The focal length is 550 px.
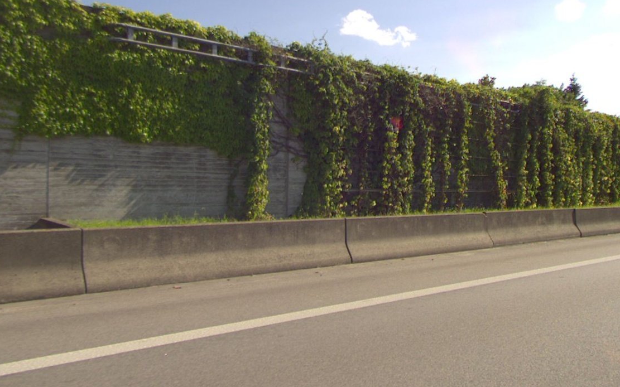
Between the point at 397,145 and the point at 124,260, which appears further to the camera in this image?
the point at 397,145

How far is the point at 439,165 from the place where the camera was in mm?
15702

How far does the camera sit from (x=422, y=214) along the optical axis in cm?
1236

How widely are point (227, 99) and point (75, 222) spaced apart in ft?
13.7

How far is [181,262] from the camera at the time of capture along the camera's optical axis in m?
8.55

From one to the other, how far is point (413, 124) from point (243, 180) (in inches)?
213

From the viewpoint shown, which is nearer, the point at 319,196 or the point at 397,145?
the point at 319,196

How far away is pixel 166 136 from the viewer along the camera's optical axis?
10.4 metres

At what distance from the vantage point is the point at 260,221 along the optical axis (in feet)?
37.2

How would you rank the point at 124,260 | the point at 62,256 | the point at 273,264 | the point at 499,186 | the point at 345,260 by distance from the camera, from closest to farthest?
the point at 62,256 < the point at 124,260 < the point at 273,264 < the point at 345,260 < the point at 499,186

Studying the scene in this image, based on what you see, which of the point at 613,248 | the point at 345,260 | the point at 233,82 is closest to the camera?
the point at 345,260

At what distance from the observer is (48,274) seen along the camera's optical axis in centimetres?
736

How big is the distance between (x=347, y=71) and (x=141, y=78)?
4.98 metres

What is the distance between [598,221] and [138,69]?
49.9 ft

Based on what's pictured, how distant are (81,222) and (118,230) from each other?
1.23 meters

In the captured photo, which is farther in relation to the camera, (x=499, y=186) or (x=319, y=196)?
(x=499, y=186)

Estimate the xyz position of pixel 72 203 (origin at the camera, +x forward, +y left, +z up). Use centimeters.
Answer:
(950, 403, -16)

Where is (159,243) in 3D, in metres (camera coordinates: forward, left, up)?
(8.39, 2.26, -0.72)

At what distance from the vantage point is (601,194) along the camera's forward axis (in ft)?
73.9

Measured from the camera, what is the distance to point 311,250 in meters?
10.2

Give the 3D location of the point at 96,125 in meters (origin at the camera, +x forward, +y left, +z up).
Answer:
(9.60, 3.68, 1.13)

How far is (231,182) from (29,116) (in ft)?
12.9

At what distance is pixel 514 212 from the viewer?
14894mm
